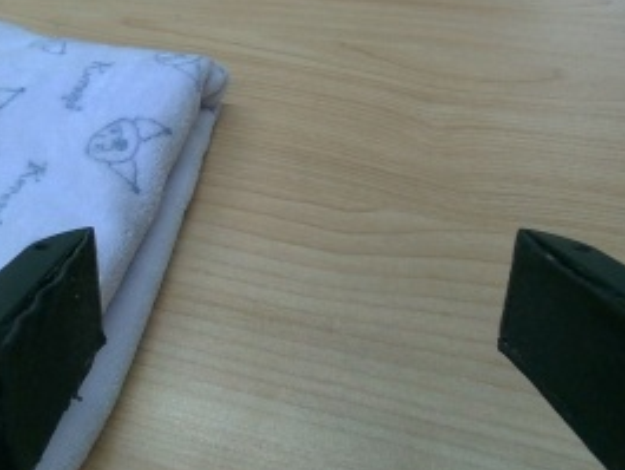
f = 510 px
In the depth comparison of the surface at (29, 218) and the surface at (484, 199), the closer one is the surface at (29, 218).
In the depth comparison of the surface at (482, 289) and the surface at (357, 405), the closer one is the surface at (357, 405).
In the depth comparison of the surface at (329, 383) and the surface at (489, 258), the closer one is the surface at (329, 383).
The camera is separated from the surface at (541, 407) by 15.0 cm.
